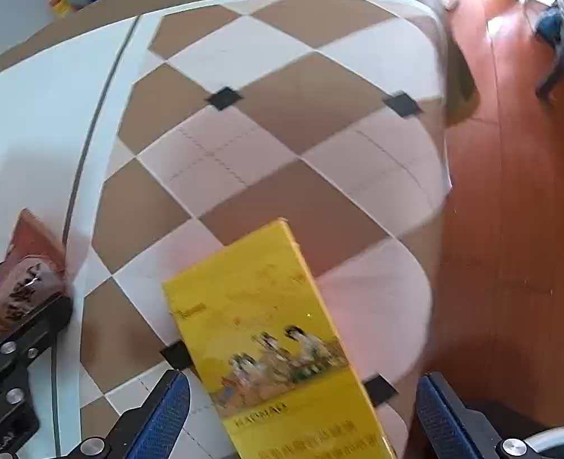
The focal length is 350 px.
Pixel column 474, row 76 sits 598mm from the camera.
Compared with pixel column 256, row 350, pixel column 63, row 165 is farther from the lens by 66mm.
Depth comparison of pixel column 470, row 221 and pixel column 231, row 264: the farther is pixel column 470, row 221.
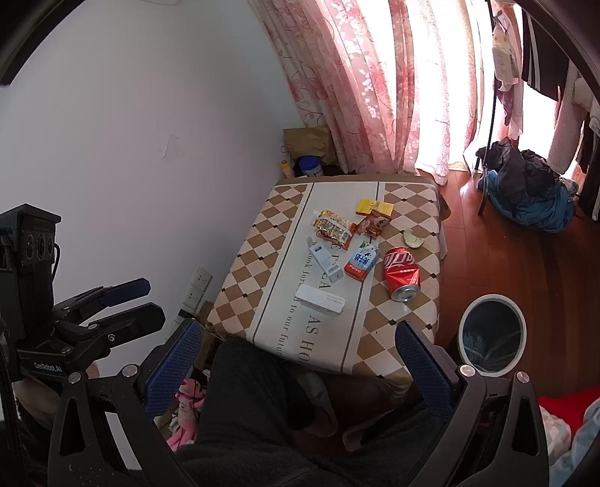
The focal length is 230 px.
Pixel column 338, row 153 sits 1318mm from the camera.
Compared with pixel column 371, row 301, pixel column 465, row 207 is farther from the lens by 510mm.
Depth comparison of pixel column 181, row 259 and pixel column 413, row 180: the farther is pixel column 181, row 259.
